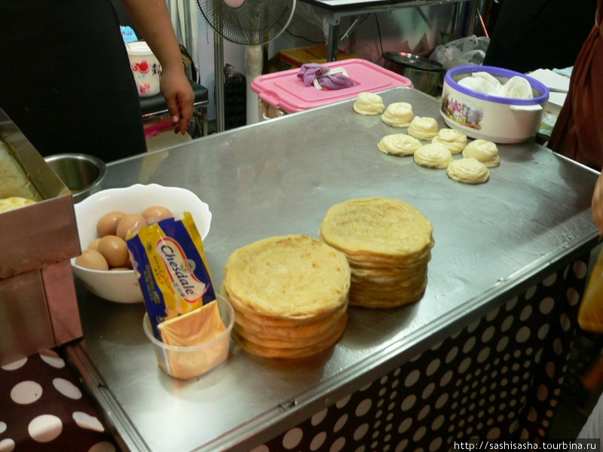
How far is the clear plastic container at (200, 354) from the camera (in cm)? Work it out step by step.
Opposite edges: (145, 335), (234, 312)
Actual span ≈ 13.9 cm
Span in pixels = √((234 - 145)² + (335 - 312)²) = 92 px
Focal length ≈ 520 px
Distance = focal length × actual span / span in pixels = 520 × 13.9 / 92 = 78.6 cm
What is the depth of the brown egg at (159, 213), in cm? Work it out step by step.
Opposite edges: (143, 217), (169, 209)
Actual span ≈ 5.1 cm
Span in pixels = √((169 - 143)² + (217 - 209)²) = 27 px
Distance = focal length × actual span / span in pixels = 520 × 5.1 / 27 = 98.2 cm
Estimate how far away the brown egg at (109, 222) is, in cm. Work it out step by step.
Opposite edges: (114, 211), (100, 237)
Actual span ≈ 5.5 cm
Span in pixels = √((114 - 100)² + (237 - 211)²) = 30 px
Distance = focal length × actual span / span in pixels = 520 × 5.5 / 30 = 95.3 cm
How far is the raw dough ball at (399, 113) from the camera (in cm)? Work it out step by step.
Opposite edges: (381, 115), (414, 115)
Actual span ≈ 10.7 cm
Span in pixels = 414 - 381 = 33 px
Distance = focal length × actual span / span in pixels = 520 × 10.7 / 33 = 168.6 cm
